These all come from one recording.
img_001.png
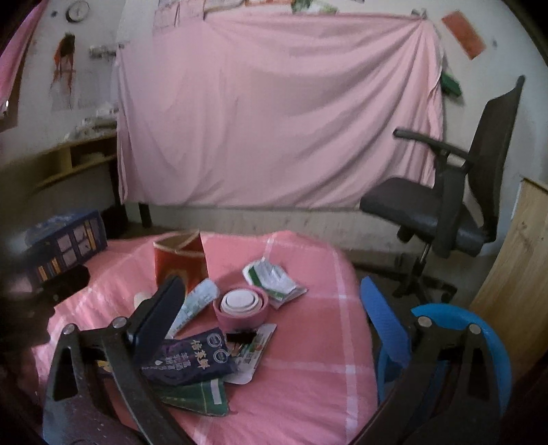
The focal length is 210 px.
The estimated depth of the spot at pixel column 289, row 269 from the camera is 27.9 cm.
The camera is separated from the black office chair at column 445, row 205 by 35.5 cm.
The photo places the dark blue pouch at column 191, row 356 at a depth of 12.9 cm.
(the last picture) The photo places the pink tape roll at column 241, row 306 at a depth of 19.3 cm.
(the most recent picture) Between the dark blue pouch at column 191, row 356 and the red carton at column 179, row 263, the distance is 10.4 cm.
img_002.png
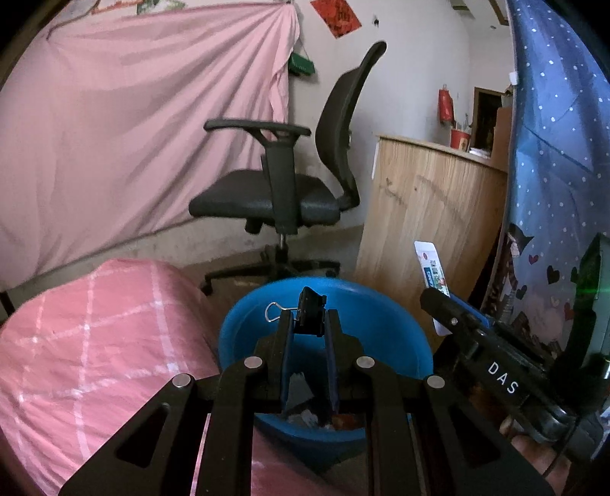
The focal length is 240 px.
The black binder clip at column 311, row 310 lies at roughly 12.4 cm from the camera.
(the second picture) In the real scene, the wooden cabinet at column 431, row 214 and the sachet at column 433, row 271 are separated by 44.8 cm, point to point.
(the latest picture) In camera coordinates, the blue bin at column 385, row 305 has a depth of 34.4 cm.
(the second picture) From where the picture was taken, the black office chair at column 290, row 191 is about 51.3 cm away.
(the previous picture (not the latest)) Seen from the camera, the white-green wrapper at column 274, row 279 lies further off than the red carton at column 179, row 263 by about 4.9 cm.
